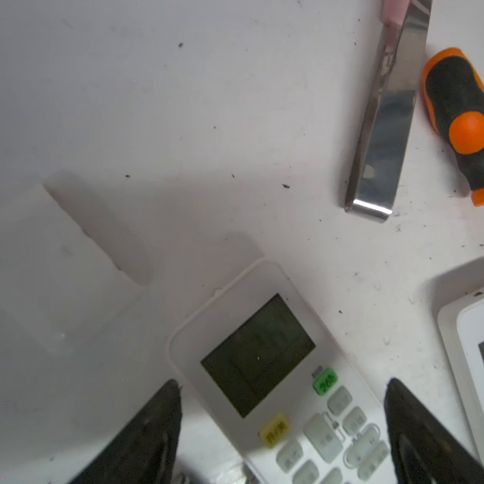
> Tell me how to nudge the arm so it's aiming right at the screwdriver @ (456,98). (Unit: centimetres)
right: 9, up: 8
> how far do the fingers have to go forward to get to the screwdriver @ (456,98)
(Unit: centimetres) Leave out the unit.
9
